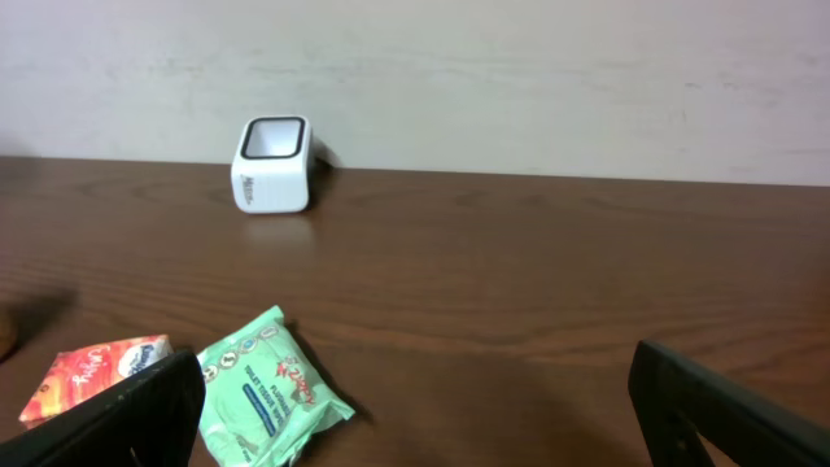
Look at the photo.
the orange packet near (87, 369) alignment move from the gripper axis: Left by 212 mm, down by 123 mm.
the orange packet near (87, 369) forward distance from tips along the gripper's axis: 136 mm.
